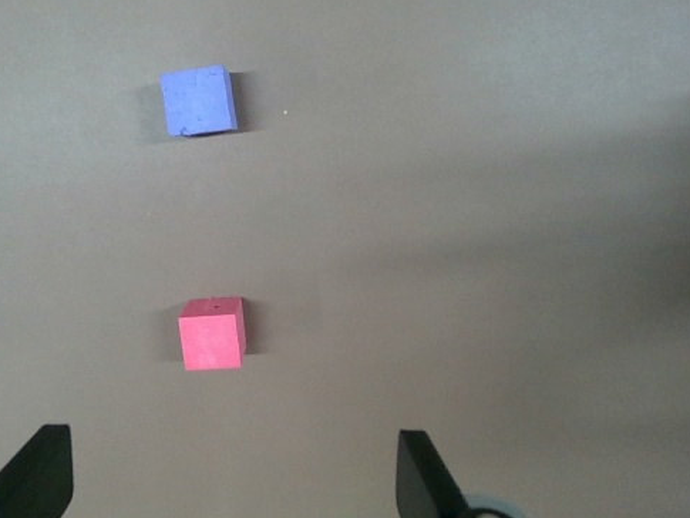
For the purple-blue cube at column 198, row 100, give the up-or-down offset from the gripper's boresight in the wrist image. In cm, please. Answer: up: 17.4
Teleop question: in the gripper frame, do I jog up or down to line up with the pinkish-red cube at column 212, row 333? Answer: down
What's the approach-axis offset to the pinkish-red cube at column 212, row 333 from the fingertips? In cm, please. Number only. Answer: 40.3
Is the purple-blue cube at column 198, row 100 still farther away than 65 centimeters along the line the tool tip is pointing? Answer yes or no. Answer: No
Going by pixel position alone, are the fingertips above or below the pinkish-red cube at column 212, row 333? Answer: Below
